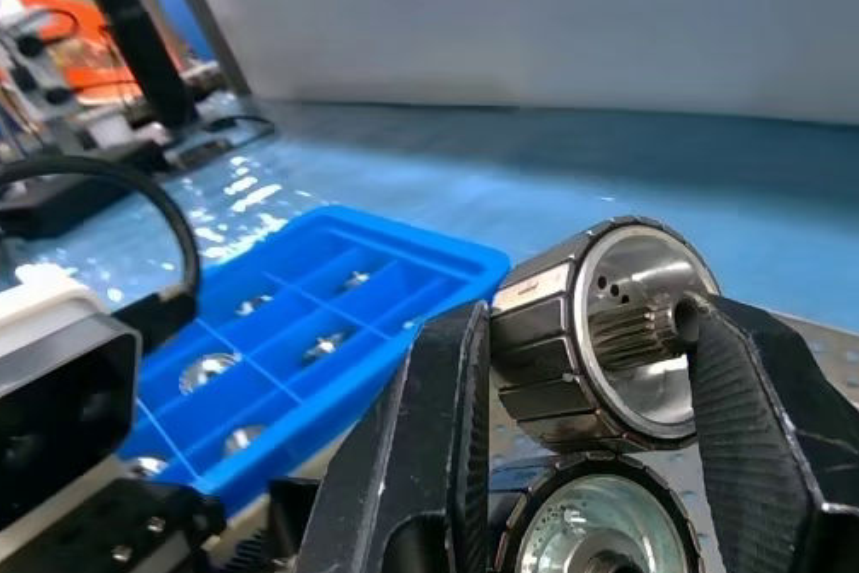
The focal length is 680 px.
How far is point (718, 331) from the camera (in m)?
0.088
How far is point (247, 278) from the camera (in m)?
0.475
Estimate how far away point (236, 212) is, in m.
0.741
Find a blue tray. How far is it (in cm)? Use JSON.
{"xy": [423, 273], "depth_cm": 41.6}
